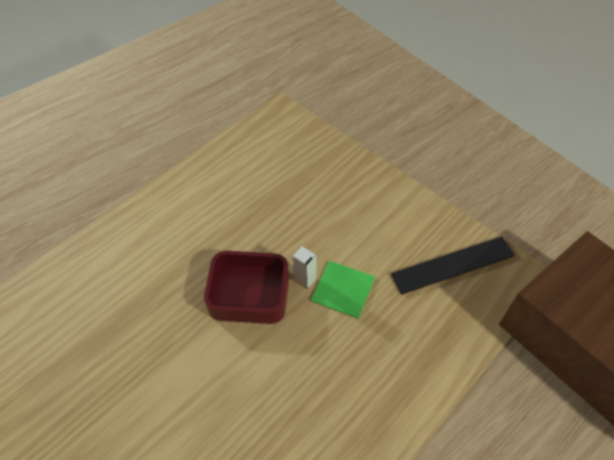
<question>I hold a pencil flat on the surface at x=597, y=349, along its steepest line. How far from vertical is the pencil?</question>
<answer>90 degrees</answer>
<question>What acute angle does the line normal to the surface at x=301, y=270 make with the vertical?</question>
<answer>90 degrees</answer>
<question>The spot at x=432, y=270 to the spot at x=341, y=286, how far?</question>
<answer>10.3 cm</answer>
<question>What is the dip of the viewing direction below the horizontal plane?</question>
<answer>55 degrees</answer>
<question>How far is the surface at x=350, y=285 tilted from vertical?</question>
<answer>90 degrees</answer>
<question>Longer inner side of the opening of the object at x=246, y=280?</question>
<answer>7.4 cm</answer>
